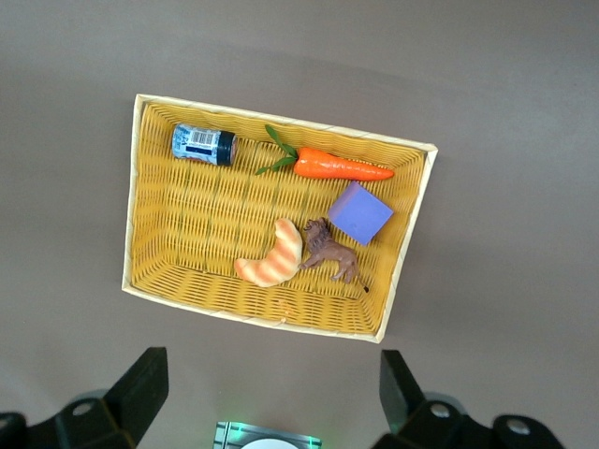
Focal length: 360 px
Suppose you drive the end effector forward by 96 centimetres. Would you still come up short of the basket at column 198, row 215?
no
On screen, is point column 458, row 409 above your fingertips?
No.
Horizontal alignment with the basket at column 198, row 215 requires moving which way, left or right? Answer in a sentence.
For alignment with the basket at column 198, row 215, the direction of travel is left.
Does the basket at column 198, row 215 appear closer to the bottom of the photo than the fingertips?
No.
